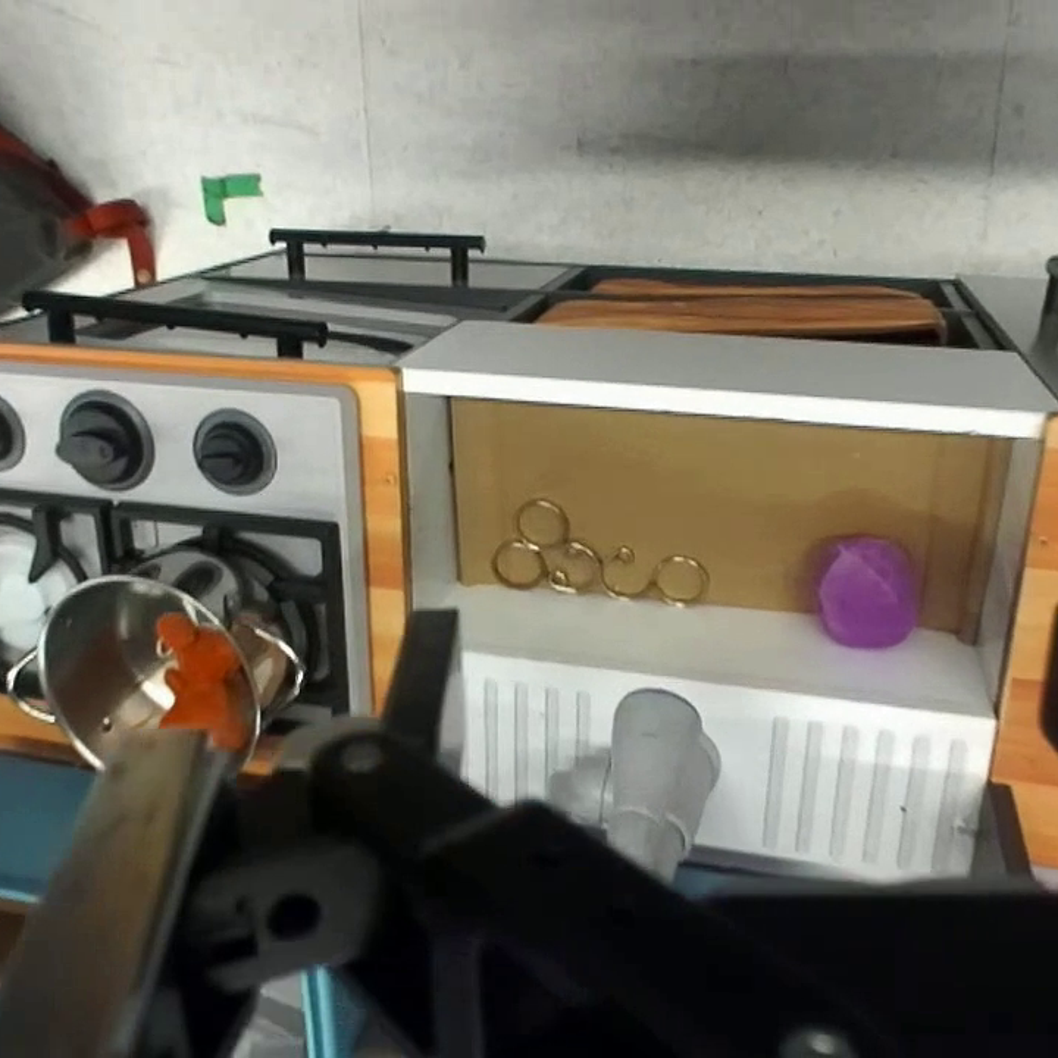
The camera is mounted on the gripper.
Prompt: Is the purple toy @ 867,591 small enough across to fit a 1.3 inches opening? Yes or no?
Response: No

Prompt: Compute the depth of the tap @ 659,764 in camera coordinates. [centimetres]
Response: Estimated at 55.8 centimetres.

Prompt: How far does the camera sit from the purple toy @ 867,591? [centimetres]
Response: Approximately 62.0 centimetres.

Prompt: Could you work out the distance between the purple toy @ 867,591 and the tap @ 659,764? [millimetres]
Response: I get 164 millimetres.

